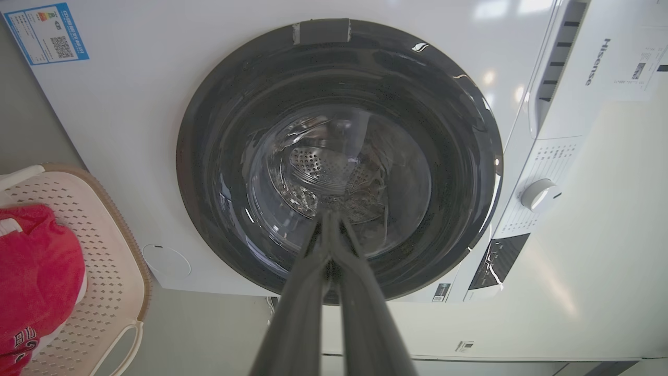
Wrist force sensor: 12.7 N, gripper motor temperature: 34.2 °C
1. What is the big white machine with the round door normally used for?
It is normally used for washing clothes.
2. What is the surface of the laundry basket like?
It is dotted with rows of small holes.
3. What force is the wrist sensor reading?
12.7 N
4. Along the viewing direction, how far away is the point at x=460, y=300?
54.9 centimetres
5. Between the point at x=210, y=227 and the point at x=413, y=57, which is further from where the shot was taken?
the point at x=210, y=227
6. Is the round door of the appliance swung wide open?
No, the round door looks closed.
7. Distance of the basket at x=94, y=261 from the lens?
38.3 centimetres
